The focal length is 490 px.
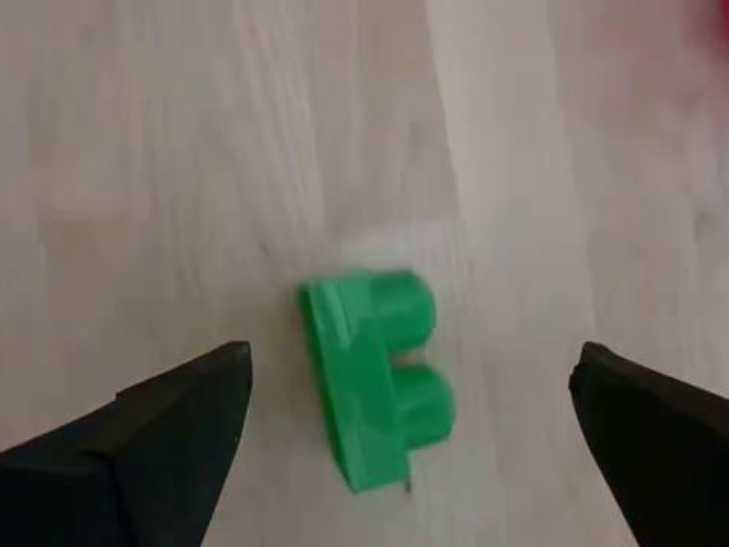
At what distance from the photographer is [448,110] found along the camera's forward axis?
18.4 cm

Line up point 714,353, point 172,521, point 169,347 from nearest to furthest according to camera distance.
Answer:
point 172,521
point 169,347
point 714,353

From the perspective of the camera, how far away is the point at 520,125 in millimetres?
188

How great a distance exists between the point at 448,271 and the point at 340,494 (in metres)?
0.09

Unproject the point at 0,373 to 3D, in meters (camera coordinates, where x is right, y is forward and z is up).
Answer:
(-0.120, 0.162, -0.033)

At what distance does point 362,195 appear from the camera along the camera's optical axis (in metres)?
0.18

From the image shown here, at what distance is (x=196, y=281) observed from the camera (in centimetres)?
17.0

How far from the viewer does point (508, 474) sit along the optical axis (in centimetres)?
18.5

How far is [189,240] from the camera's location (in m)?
0.17

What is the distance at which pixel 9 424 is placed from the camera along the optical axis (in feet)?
0.53

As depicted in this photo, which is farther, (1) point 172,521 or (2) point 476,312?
(2) point 476,312

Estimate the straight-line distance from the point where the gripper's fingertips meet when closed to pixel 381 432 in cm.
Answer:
4.3

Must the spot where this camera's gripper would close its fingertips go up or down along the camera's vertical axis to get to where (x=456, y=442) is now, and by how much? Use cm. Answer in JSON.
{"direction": "down", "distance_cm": 4.4}

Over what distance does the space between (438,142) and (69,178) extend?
0.13 meters

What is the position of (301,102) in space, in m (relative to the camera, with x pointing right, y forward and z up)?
(-0.022, 0.176, 0.061)

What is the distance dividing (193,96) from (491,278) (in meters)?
0.12

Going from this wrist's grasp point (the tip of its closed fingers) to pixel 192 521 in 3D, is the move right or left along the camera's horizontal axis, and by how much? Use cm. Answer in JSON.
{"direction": "left", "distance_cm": 3.9}

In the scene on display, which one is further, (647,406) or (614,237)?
(614,237)

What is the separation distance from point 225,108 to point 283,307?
72 mm

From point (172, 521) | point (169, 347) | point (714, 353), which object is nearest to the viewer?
point (172, 521)

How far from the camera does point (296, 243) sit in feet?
0.57

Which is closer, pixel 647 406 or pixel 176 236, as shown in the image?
pixel 647 406

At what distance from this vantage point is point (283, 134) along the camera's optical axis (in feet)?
0.57

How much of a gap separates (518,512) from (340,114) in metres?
0.16

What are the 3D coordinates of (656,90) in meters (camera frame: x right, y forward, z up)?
(0.118, 0.197, 0.074)

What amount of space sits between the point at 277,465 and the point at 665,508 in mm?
128

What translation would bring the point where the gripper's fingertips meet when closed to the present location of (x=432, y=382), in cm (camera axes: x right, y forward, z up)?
(1.0, 4.6, -1.5)
